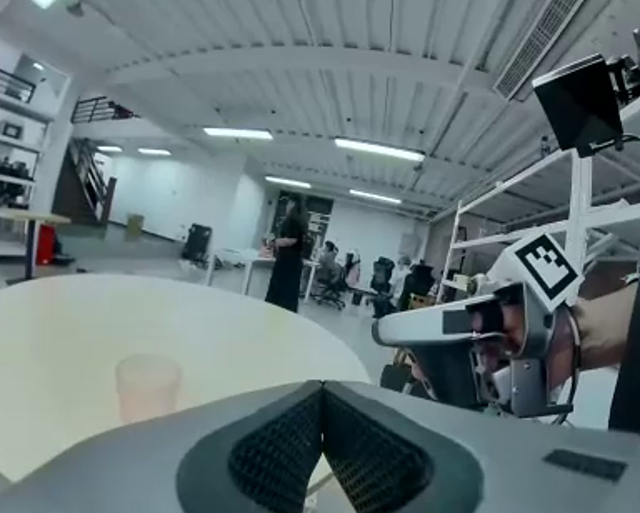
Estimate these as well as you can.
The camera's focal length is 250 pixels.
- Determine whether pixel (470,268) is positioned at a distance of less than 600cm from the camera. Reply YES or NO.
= YES
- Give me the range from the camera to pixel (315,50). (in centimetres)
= 206
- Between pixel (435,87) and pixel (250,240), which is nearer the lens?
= pixel (435,87)
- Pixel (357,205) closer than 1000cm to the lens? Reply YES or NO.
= YES
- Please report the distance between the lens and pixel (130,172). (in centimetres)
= 505
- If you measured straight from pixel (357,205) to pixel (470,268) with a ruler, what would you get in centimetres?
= 258
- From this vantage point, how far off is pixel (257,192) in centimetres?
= 509
